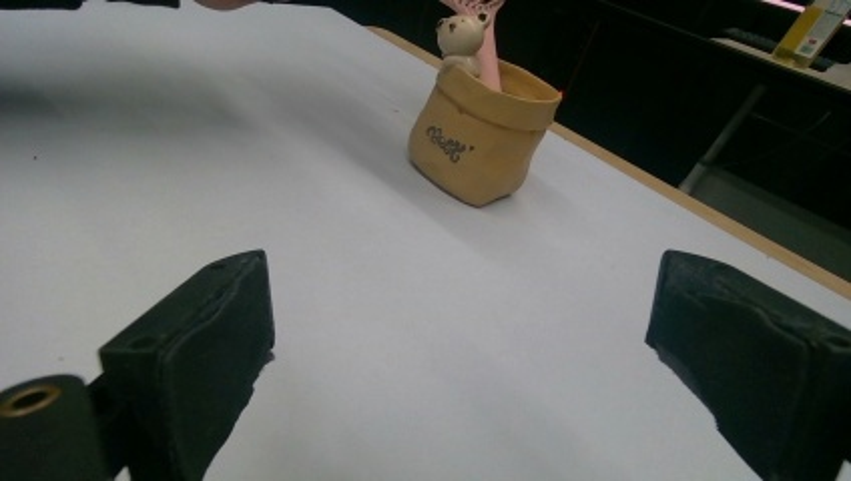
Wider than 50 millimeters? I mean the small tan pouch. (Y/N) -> Y
